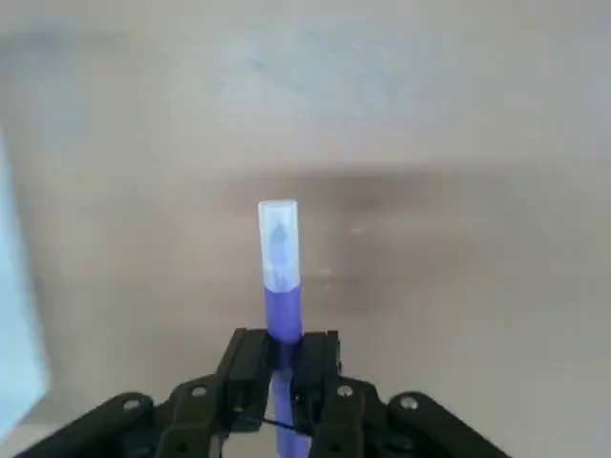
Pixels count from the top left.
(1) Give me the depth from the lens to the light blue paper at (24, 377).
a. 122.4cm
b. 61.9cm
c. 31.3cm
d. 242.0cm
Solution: c
